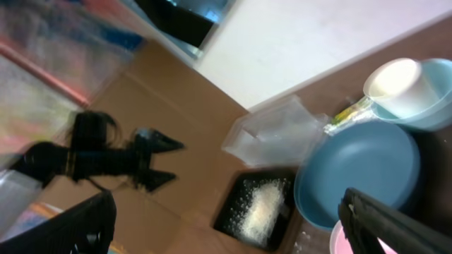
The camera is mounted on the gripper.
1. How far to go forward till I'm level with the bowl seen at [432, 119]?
~22.9 centimeters
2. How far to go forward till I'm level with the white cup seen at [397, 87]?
~25.6 centimeters
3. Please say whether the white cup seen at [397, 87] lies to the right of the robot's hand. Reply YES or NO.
YES
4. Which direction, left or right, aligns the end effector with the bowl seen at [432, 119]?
right
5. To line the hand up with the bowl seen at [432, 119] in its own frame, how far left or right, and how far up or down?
29.6 centimeters to the right; 5.5 centimeters down
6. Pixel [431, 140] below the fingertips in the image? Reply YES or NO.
NO
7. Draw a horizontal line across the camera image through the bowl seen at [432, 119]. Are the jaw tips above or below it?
below
